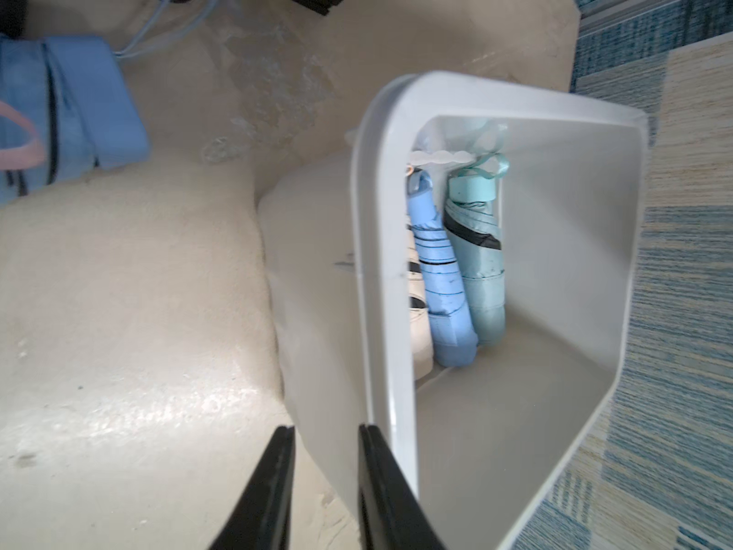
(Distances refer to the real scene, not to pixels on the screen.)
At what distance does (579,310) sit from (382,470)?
303 mm

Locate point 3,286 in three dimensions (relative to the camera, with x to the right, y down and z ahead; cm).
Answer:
(-17.2, 0.5, 12.6)

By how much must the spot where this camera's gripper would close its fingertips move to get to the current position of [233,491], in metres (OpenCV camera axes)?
(-0.087, 0.102, 0.124)

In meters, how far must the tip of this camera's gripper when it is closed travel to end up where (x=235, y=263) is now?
0.141

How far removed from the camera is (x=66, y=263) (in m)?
0.140

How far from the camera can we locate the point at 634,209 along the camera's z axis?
0.269 m

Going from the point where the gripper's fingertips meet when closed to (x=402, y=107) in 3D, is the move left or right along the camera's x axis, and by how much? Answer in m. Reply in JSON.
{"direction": "right", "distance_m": 0.021}

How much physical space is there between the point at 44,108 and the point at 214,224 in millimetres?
91

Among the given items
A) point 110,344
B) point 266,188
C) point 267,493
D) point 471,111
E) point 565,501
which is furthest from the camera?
point 565,501

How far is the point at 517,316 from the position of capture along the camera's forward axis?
0.355m

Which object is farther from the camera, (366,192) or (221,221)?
(221,221)

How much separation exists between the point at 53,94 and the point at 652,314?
0.691 meters

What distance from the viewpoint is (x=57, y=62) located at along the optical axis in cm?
11.2

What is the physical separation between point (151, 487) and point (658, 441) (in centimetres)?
64.7

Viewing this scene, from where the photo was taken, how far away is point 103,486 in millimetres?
165

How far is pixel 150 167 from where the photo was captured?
160mm

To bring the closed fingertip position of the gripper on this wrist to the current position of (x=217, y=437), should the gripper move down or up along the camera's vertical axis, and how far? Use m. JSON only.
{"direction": "down", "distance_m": 0.058}

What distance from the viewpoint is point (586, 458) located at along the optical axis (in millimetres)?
565

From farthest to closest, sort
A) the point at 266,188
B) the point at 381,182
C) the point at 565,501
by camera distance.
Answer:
the point at 565,501, the point at 266,188, the point at 381,182

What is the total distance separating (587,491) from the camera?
0.563 metres

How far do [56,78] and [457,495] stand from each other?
28.0cm

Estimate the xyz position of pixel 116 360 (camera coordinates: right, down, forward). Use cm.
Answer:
(-14.3, 4.6, 16.1)

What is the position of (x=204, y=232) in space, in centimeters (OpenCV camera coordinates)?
(-10.4, -2.5, 18.3)

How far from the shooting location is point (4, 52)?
0.333 ft

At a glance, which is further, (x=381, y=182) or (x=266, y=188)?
(x=266, y=188)

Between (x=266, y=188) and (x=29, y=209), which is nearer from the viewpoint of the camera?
(x=29, y=209)

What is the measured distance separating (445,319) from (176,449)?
0.218m
